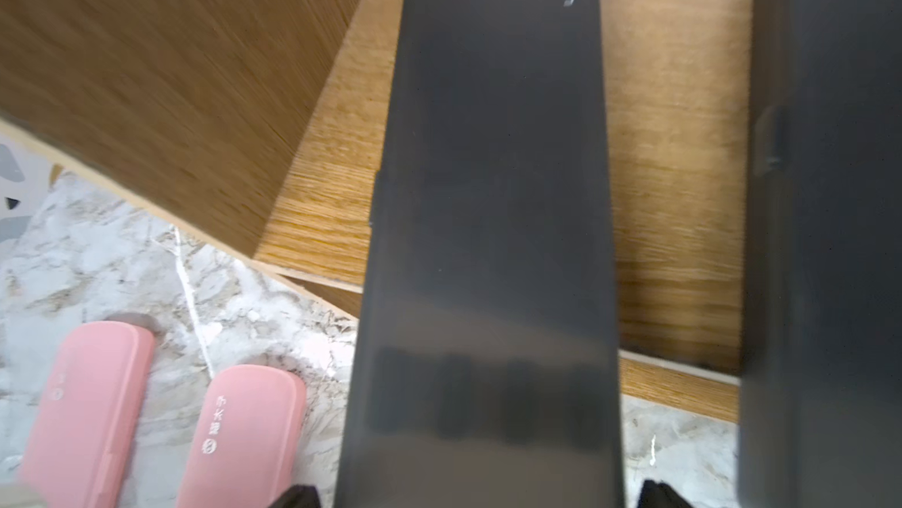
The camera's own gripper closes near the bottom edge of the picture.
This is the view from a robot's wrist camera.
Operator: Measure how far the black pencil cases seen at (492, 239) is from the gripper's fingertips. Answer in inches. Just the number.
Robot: 2.5
